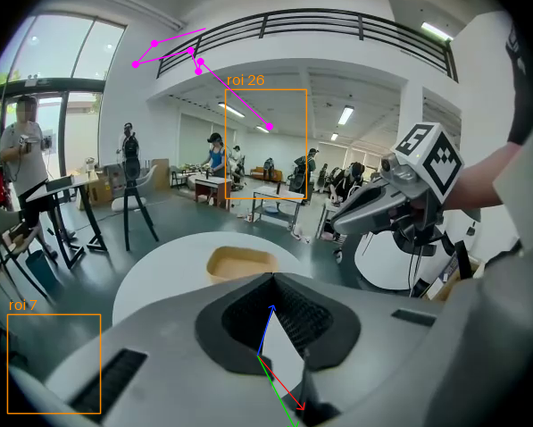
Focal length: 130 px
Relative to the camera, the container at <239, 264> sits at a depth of 368mm.
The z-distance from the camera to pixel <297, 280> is 92mm.
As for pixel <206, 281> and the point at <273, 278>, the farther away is pixel <206, 281>.
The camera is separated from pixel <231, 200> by 3711mm.
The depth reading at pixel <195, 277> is 305mm.
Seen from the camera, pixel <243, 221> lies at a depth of 2120mm.
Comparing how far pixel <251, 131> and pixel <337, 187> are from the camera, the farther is pixel <251, 131>.
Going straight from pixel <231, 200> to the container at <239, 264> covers 3499mm.
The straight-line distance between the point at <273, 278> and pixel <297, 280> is 19mm.
